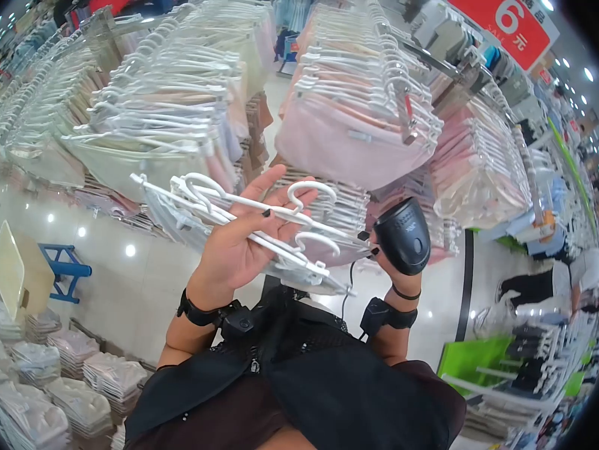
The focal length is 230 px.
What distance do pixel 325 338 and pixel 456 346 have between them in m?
2.153

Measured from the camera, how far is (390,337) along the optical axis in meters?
0.341

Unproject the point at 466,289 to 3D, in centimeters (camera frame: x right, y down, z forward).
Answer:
(163.6, 61.7, 174.5)

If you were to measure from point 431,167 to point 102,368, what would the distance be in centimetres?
164.7

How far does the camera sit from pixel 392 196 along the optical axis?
77.0cm

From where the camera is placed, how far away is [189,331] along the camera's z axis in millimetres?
276

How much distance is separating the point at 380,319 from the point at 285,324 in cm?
15.5

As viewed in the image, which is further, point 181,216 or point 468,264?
point 468,264

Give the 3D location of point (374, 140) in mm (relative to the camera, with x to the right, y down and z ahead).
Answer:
(135, -148, 373)

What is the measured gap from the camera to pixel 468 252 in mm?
1804

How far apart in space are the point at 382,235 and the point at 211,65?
0.364m

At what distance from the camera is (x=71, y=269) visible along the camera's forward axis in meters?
1.095

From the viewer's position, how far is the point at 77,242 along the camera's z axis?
119.3cm

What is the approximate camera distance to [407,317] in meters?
0.320

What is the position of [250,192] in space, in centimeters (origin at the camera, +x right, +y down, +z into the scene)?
(-5.2, -3.5, 24.1)

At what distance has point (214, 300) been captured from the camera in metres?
0.240

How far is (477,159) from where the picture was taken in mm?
384

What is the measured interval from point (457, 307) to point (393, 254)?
213.9 centimetres

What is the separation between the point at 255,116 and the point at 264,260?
0.624 metres
